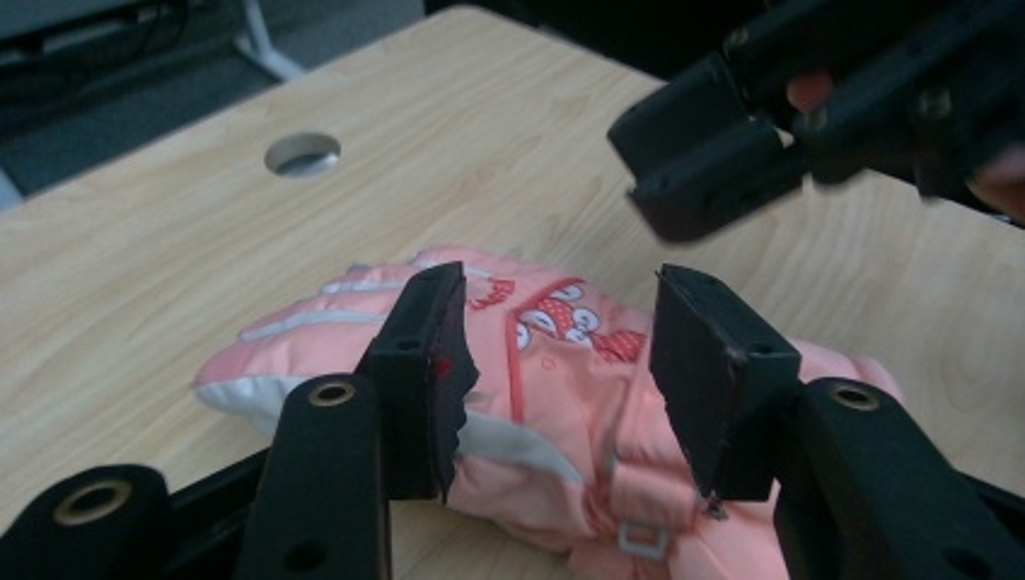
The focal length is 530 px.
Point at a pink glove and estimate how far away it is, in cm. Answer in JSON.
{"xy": [571, 467], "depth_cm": 14.4}
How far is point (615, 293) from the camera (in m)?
0.284
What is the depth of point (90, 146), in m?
1.300
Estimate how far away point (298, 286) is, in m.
0.281
